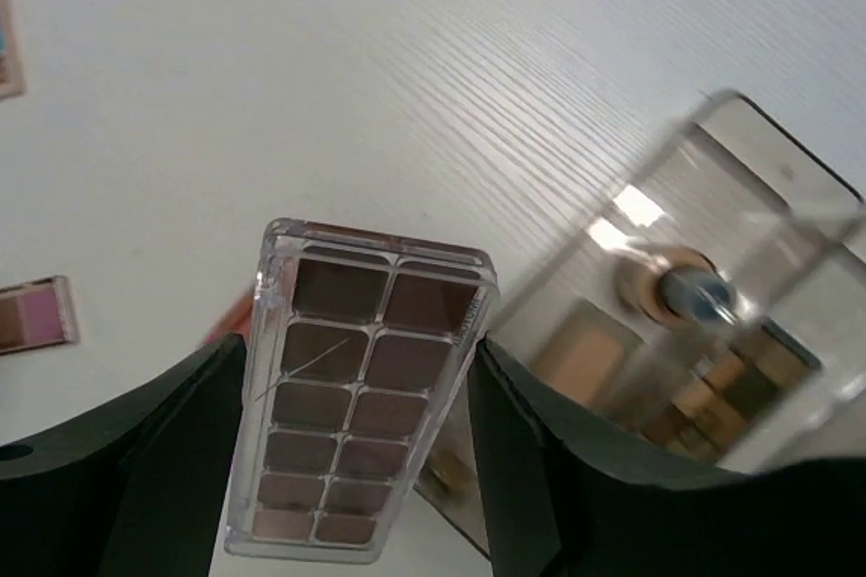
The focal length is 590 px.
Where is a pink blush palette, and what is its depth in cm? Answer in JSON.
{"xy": [27, 316], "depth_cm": 39.4}
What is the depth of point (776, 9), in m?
0.29
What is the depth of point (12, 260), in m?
0.40
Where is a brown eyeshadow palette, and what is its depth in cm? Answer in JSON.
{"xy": [368, 317], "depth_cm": 13.5}
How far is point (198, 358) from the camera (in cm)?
12.2
